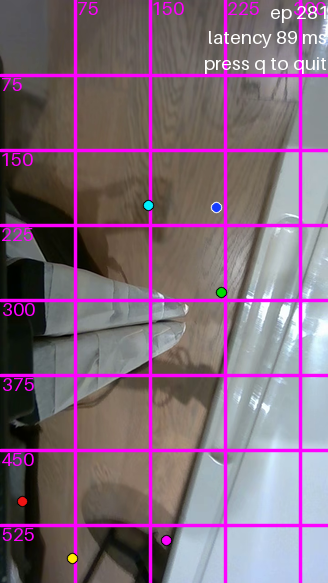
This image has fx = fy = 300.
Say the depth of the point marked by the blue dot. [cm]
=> 71.3 cm.
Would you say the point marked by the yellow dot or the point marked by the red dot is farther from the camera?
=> The point marked by the yellow dot.
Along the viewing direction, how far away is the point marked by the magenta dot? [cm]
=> 108.5 cm.
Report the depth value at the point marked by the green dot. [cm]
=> 76.5 cm.
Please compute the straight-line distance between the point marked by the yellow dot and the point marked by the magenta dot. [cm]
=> 62.0 cm.
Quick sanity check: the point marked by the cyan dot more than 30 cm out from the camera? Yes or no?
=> Yes.
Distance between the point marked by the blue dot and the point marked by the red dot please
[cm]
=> 131.5 cm.
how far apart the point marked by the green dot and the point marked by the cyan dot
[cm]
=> 29.3 cm.
